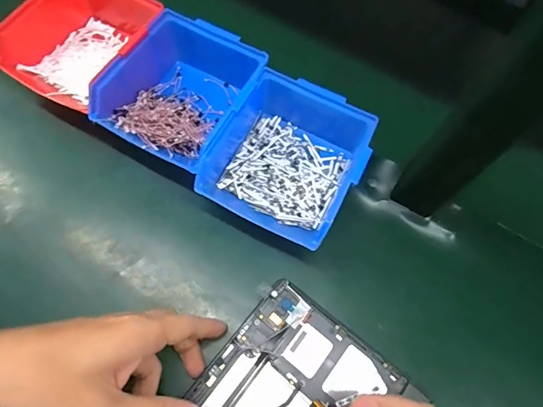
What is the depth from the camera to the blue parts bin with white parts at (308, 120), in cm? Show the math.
Edge pixels: (318, 95), (254, 223)
Actual span across the view ≈ 13.6 cm
Span in pixels = sqrt((318 - 254)^2 + (223 - 95)^2) = 143 px
Focal length ≈ 390 px
Depth = focal length * actual span / span in pixels = 390 * 13.6 / 143 = 37.1 cm
